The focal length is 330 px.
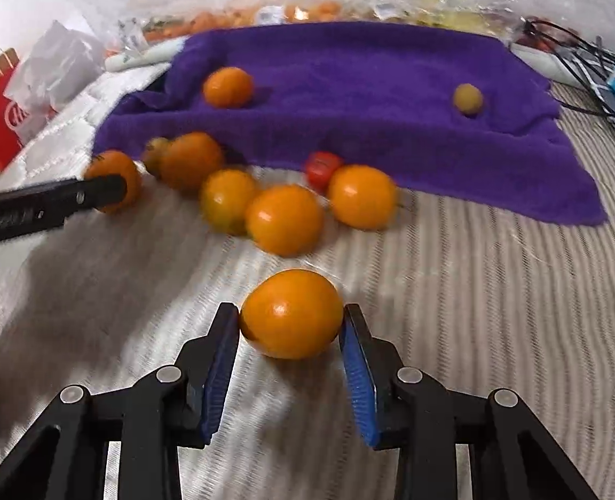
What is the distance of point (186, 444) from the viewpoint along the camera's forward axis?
0.066 meters

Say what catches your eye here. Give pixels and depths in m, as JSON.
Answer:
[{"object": "striped quilt", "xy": [496, 320], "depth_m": 0.130}, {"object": "yellow-orange citrus", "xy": [291, 313], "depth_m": 0.108}]

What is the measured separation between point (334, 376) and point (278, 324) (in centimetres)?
3.8

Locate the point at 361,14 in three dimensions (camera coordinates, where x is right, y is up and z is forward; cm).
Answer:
(6.9, 27.9, 31.7)

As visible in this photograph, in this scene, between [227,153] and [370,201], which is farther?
[227,153]

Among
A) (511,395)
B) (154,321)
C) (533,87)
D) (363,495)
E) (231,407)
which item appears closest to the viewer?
(511,395)

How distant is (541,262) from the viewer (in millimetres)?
143

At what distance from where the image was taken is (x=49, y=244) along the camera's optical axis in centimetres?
19.1

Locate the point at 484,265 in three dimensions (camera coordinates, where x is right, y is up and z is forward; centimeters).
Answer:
(8.9, -0.9, 14.8)

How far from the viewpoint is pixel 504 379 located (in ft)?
0.372

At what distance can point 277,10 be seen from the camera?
355 millimetres

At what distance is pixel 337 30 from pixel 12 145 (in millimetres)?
792

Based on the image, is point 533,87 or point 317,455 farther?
point 533,87

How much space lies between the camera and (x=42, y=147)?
0.306 m

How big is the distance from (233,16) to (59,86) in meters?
0.372

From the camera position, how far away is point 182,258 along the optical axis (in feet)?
0.561

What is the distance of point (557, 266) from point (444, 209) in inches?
2.91

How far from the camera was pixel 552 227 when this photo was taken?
154 millimetres
